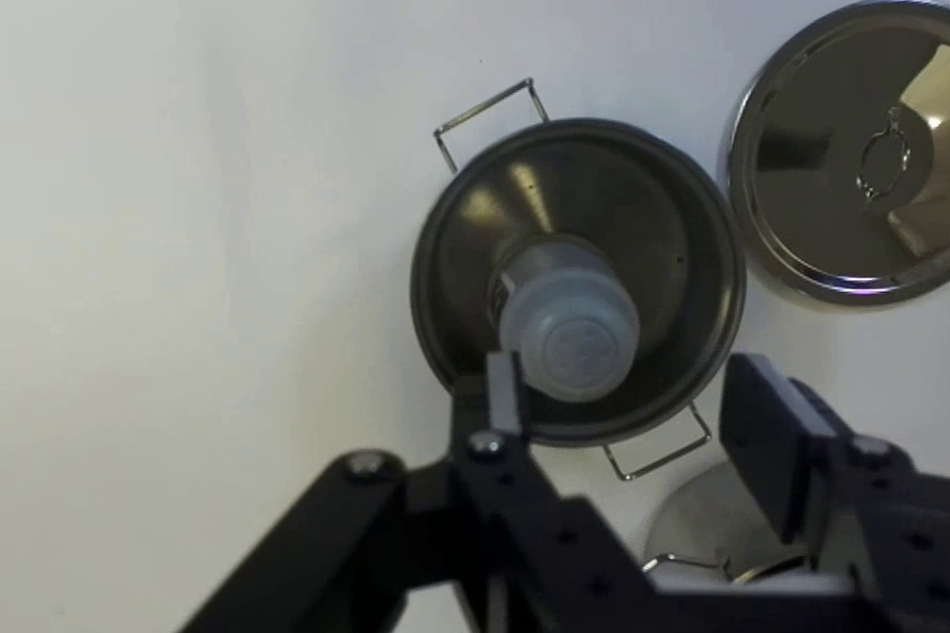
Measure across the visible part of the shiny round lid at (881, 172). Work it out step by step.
Actual span ≈ 9.7 cm
Edges: (881, 0), (881, 303)
Span in the image = 303 - 0 = 303 px
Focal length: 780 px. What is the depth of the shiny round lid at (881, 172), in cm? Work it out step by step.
Depth = focal length * actual span / span in the image = 780 * 9.7 / 303 = 25.0 cm
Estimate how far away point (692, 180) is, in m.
0.232
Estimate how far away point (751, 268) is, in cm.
26.9
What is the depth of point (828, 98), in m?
0.252
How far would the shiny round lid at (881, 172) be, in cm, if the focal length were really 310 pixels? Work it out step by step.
Depth = focal length * actual span / span in the image = 310 * 9.7 / 303 = 9.9 cm
